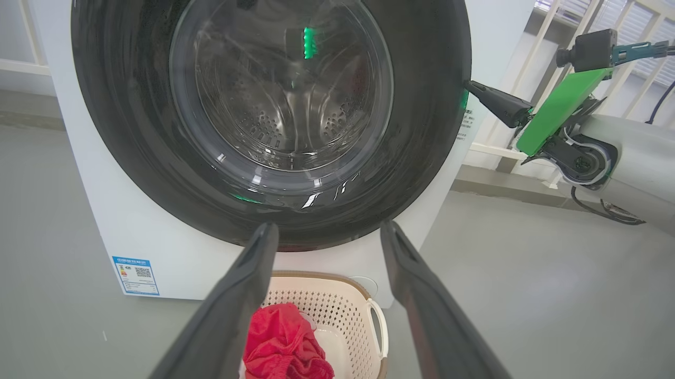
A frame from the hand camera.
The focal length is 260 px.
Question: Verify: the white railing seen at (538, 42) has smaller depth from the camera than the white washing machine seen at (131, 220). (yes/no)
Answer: No.

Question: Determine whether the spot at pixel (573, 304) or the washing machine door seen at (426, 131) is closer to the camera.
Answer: I'd say the washing machine door seen at (426, 131).

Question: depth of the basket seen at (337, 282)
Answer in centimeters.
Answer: The basket seen at (337, 282) sits about 49.8 cm away.

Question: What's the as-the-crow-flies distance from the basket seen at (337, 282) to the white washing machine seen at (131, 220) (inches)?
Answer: Around 14.5 in, point to point.

